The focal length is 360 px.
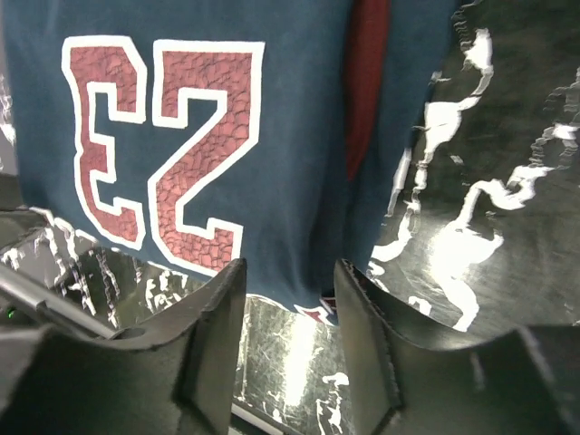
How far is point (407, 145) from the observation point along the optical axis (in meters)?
0.165

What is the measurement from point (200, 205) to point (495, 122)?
0.138m

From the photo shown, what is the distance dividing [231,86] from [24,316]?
0.452 m

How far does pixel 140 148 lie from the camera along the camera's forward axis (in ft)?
0.599

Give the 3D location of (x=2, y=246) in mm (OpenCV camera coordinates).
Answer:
(-186, 16, 224)

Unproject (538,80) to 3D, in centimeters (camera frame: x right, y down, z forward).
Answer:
(9.4, -5.4, 13.5)

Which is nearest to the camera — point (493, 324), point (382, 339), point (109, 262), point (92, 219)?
point (382, 339)

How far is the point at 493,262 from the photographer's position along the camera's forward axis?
16.7 cm

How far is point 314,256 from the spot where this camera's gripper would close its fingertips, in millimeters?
20

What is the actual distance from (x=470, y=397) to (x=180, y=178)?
0.162 meters

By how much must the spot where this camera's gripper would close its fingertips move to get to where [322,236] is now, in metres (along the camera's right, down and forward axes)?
(0.015, -0.013, 0.016)

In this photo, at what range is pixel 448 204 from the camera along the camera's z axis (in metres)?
0.167

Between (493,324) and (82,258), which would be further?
(82,258)

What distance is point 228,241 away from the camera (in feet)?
0.568

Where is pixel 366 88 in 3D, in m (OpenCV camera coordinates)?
(0.031, -0.057, 0.151)

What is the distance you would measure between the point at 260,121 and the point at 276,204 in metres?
0.037

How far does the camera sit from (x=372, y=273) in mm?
199

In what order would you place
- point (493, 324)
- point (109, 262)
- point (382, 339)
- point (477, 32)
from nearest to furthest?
point (382, 339) → point (477, 32) → point (493, 324) → point (109, 262)

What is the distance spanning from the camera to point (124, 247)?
0.215 meters

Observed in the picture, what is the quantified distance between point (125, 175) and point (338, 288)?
0.131 metres

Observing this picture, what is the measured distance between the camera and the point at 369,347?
8.3 centimetres

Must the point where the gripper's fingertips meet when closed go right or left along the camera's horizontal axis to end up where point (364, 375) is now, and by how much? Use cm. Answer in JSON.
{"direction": "right", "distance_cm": 2.0}

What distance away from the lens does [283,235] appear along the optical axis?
161mm

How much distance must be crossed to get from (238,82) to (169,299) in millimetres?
209

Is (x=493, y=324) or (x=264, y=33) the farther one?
(x=493, y=324)

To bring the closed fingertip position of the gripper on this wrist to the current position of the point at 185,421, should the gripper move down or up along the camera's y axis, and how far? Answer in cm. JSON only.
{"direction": "down", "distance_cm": 2.1}

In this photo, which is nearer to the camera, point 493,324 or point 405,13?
point 405,13
